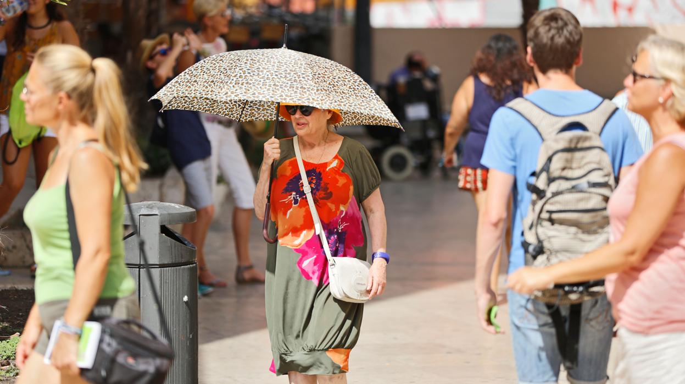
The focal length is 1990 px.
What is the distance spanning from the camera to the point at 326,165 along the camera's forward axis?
856 cm

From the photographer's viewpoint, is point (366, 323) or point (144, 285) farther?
point (366, 323)

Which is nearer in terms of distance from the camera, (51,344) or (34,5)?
(51,344)

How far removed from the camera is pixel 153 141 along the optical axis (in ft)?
50.8

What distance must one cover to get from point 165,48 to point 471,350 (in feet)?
12.4

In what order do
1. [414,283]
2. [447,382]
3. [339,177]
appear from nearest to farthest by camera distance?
[339,177] < [447,382] < [414,283]

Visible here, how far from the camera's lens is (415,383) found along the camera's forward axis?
11.1 metres

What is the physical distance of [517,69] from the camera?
14.3 meters

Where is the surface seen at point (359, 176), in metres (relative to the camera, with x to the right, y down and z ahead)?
(0.07, -0.07, 8.68)

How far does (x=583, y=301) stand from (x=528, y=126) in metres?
0.64

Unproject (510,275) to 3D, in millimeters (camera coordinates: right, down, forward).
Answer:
(581, 289, 6883)

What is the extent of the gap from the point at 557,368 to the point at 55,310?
188 cm

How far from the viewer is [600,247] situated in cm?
674

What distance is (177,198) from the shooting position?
1895cm

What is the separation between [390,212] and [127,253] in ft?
49.6

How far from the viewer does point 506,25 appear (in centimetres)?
4581

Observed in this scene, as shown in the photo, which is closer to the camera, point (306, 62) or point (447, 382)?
point (306, 62)

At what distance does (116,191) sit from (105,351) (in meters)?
0.57

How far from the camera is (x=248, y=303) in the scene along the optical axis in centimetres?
1472

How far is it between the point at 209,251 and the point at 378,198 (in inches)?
406

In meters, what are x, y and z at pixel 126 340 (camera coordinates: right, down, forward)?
(-0.67, 0.46, 6.14)

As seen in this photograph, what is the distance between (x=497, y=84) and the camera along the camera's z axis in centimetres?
1434

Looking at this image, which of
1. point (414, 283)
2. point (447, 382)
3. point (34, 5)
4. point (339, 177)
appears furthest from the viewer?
point (414, 283)
